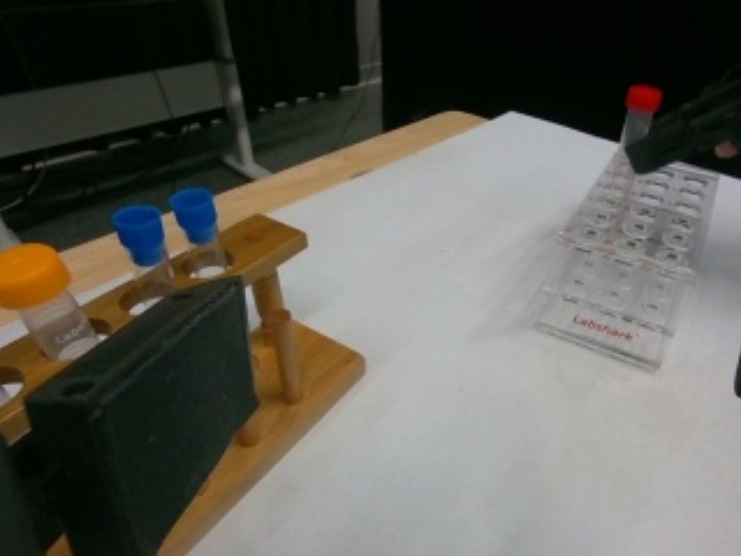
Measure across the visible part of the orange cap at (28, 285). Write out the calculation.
Physical size ≈ 2.0 cm
Opposite edges: (10, 249), (38, 305)
Apparent size = √((38 - 10)² + (305 - 249)²) = 63 px
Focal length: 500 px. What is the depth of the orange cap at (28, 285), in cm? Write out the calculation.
Distance from the camera = focal length × physical size / apparent size = 500 × 2.0 / 63 = 15.9 cm
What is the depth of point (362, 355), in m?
0.306
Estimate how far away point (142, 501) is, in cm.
6.2
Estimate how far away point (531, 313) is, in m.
0.346
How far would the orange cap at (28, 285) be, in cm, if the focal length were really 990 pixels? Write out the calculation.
Distance from the camera = focal length × physical size / apparent size = 990 × 2.0 / 63 = 31.4 cm
